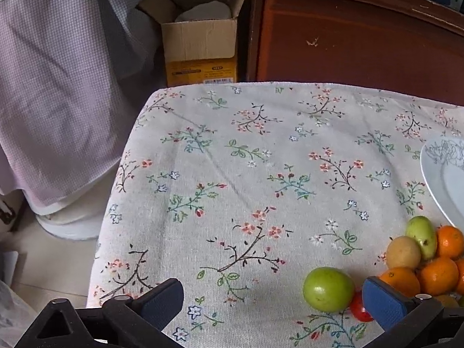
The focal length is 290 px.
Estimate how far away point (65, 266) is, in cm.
48.8
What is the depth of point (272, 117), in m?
0.311
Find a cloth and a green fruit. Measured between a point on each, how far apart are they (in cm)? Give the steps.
Cloth: pixel (242, 188), depth: about 24.0 cm
Green fruit: pixel (328, 290), depth: about 16.4 cm
Gap in the image plane: about 8.7 cm
Depth gap = 24.0 - 16.4 = 7.6 cm
Straight-line distance = sqrt(gap in the image plane^2 + depth gap^2) = sqrt(8.7^2 + 7.6^2) = 11.6 cm
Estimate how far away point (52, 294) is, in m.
0.443
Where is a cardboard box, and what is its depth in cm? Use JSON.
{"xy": [199, 50], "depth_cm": 40.4}
